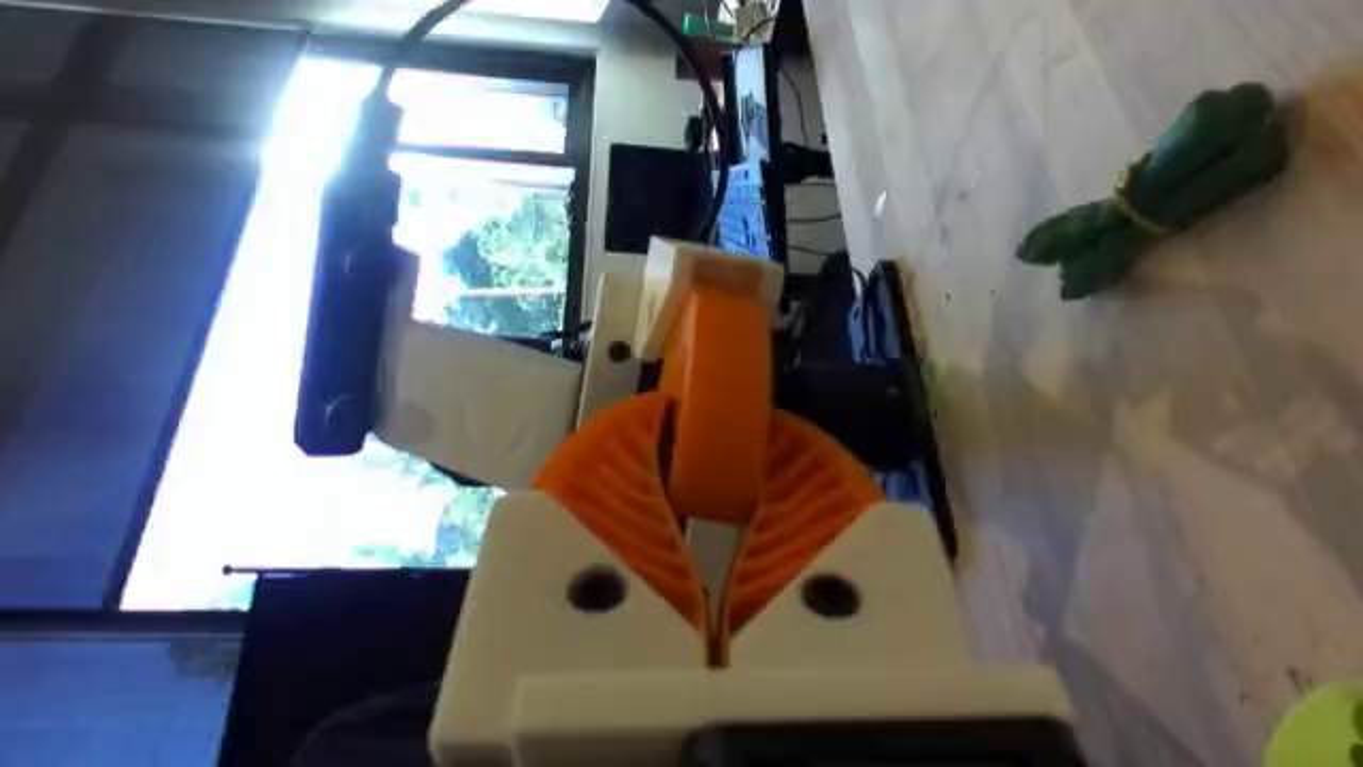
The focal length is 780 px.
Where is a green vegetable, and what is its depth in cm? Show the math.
Position in the image: (1219, 156)
Edge pixels: (1044, 265), (1278, 108)
Span in the image = √((1278 − 1044)² + (265 − 108)²) = 282 px
Actual span ≈ 8.3 cm
Distance from the camera = focal length × actual span ÷ span in the image = 780 × 8.3 ÷ 282 = 23.0 cm
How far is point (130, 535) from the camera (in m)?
1.675
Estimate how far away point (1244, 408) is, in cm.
22.3
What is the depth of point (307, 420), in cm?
31.5
